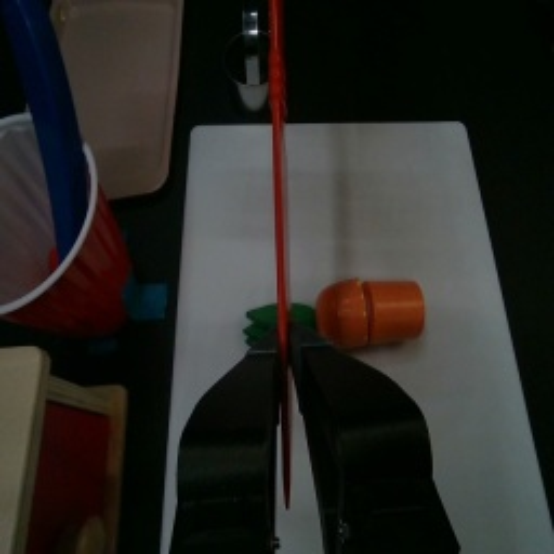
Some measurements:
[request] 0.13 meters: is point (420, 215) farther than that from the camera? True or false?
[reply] True
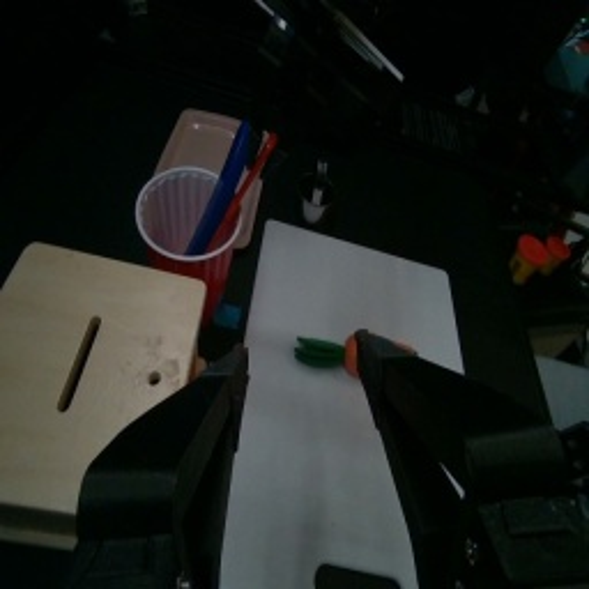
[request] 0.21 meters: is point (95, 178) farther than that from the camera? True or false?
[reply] True
